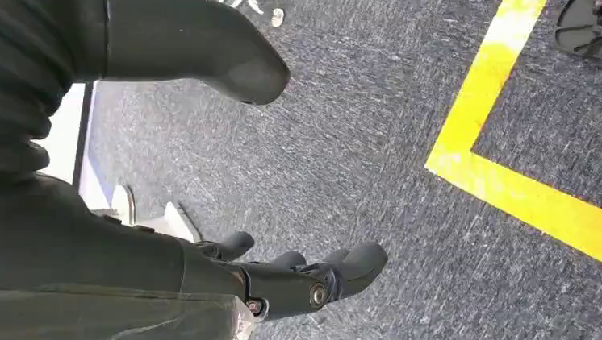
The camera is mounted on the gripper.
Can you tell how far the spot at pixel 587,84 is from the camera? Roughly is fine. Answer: 43 cm
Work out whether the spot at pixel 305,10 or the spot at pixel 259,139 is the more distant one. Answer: the spot at pixel 259,139
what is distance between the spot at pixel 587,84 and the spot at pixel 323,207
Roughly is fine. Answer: 47 cm
